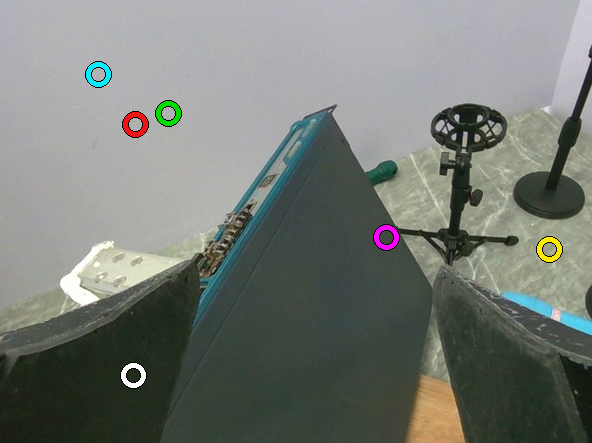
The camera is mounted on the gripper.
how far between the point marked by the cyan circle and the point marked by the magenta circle 42.2cm
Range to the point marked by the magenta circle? 43.8cm
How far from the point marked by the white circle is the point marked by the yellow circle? 62.8cm
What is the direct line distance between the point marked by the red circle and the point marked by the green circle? 4.8cm
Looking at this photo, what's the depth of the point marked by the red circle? 58.9cm
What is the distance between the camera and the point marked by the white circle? 10.1cm
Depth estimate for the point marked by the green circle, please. 59.4cm
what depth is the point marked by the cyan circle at 53.6cm
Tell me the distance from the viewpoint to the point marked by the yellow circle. 56.7cm
